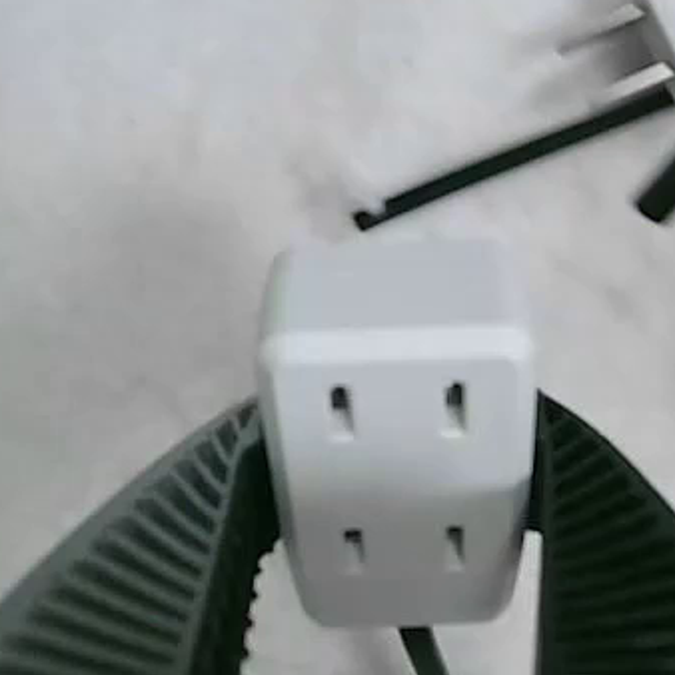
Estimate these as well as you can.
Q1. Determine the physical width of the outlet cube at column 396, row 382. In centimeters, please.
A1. 3.1 cm

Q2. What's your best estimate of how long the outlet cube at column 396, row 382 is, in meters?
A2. 0.053 m

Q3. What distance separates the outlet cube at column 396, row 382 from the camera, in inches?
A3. 3.9 in

